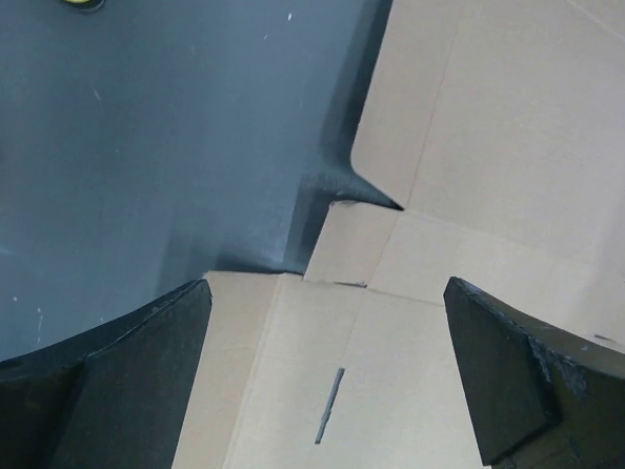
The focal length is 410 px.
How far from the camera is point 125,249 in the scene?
0.23 m

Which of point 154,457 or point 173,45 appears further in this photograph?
point 173,45

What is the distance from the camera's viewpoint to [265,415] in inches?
10.92

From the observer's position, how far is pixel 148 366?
0.10 metres

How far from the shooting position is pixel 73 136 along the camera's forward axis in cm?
20.9

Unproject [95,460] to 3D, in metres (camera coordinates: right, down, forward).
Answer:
(-0.042, 0.044, 0.080)

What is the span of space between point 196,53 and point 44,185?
10.3 centimetres

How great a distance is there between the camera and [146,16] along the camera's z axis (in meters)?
0.21

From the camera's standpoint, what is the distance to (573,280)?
355 millimetres

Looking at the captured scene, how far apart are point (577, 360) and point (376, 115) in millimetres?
207

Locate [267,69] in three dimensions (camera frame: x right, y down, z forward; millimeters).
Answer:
(-25, -94, 234)

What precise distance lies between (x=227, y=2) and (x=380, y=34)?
9.3 cm

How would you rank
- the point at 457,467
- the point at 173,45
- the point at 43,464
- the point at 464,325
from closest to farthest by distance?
the point at 43,464
the point at 464,325
the point at 173,45
the point at 457,467

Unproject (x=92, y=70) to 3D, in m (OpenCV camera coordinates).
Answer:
(-0.110, -0.081, 0.206)

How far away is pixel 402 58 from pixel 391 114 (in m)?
0.04

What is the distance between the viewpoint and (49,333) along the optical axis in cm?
22.4

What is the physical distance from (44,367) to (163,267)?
168mm

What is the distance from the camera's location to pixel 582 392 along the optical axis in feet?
0.22

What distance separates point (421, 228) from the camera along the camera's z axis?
0.951 ft

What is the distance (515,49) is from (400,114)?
10.4 centimetres

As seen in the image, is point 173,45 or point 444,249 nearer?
point 173,45

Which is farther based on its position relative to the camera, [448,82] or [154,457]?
[448,82]

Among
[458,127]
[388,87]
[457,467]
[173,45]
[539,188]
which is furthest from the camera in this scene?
[457,467]
